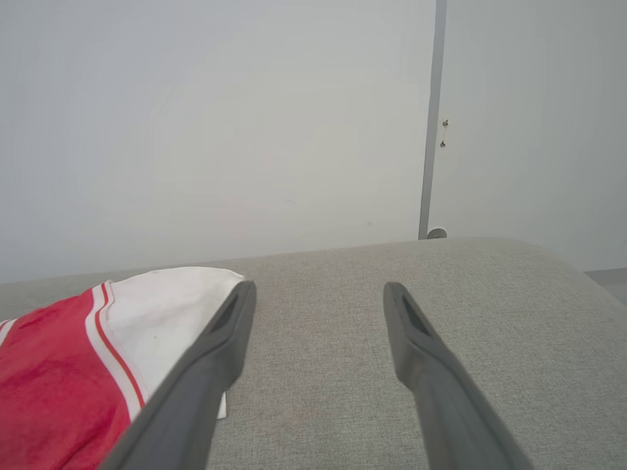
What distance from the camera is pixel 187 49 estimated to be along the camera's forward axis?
469mm

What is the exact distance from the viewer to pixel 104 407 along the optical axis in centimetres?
22.8

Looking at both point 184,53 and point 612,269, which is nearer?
point 184,53

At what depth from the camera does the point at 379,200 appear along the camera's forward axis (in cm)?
60.4

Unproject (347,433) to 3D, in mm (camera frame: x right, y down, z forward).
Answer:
(24, 139, 227)

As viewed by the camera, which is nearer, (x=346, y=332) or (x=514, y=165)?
(x=346, y=332)

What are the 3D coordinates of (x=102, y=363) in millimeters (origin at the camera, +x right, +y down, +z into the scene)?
(-158, 97, 242)

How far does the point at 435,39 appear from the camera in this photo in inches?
19.42

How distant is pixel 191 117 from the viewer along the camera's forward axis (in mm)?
515

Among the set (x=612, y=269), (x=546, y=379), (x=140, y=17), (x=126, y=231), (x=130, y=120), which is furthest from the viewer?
(x=612, y=269)

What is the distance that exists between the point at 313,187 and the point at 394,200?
154mm

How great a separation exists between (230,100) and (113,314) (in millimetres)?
372

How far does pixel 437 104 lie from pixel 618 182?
0.43 meters

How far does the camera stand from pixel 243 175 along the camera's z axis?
1.856 ft

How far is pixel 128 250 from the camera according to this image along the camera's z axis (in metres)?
0.62

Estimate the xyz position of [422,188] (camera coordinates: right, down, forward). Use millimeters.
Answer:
(203, -86, 600)

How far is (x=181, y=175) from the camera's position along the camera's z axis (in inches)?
22.01

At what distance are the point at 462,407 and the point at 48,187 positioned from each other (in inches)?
27.51

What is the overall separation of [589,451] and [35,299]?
586mm

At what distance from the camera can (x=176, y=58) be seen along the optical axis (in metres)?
0.47

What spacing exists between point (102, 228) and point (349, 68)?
516 millimetres

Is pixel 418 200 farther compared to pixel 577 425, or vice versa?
pixel 418 200

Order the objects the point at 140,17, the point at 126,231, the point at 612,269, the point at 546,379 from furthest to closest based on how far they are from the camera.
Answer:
the point at 612,269
the point at 126,231
the point at 140,17
the point at 546,379
